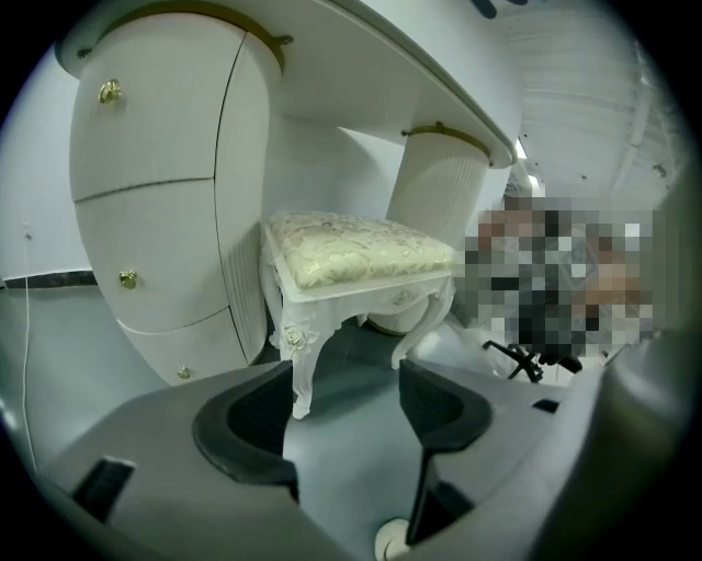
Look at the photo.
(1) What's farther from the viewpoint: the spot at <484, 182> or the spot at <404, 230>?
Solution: the spot at <484, 182>
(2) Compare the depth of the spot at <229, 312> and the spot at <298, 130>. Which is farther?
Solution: the spot at <298, 130>
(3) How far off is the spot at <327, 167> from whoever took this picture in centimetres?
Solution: 61.8 cm
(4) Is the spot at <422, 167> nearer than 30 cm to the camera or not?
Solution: no
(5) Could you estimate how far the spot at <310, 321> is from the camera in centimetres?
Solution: 16.7 cm
